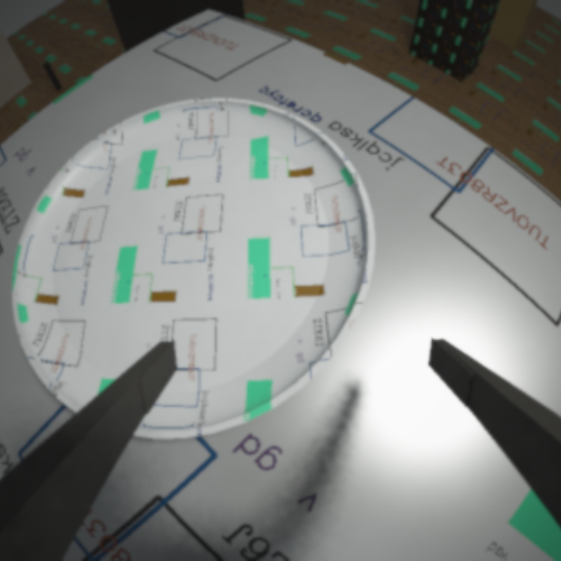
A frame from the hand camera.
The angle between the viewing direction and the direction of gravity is 24 deg.
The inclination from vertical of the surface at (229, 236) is 90 deg.
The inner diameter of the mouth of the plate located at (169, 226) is 25 centimeters.
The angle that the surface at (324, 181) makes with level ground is 24 deg.
